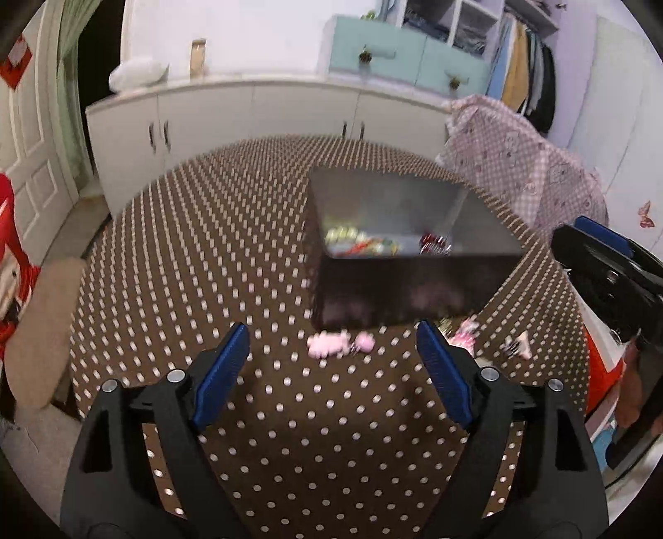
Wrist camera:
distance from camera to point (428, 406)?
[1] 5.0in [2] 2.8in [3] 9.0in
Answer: 1
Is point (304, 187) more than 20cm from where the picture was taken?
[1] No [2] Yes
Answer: 2
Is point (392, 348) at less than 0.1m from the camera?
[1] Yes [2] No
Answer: 2
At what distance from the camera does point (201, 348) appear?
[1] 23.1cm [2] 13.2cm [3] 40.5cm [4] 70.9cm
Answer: 2
